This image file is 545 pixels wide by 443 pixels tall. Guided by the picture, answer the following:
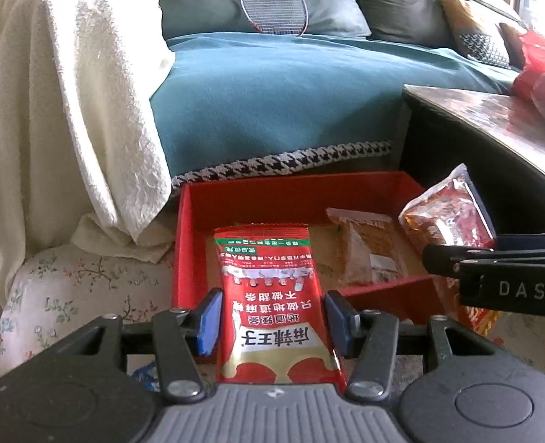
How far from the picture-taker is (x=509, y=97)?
1.662 ft

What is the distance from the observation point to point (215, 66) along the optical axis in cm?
39.3

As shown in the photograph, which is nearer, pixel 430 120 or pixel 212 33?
pixel 430 120

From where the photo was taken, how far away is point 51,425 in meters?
0.039

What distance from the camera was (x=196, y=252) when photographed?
335 millimetres

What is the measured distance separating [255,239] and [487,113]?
40.0cm

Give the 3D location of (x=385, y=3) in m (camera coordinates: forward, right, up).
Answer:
(0.936, 0.437, 0.849)

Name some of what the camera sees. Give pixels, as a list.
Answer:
- red box [188,250]

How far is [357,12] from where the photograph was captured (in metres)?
0.904

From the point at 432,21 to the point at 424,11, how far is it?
5.3 centimetres

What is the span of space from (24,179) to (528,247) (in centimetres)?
46.7

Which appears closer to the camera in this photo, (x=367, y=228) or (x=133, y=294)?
(x=133, y=294)

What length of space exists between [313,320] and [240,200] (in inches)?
9.39

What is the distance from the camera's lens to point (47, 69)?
7.76 inches

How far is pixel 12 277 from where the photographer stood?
28.8cm

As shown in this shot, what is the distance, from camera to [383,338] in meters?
0.083

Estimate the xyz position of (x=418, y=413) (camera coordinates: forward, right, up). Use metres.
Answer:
(0.049, 0.029, -0.038)
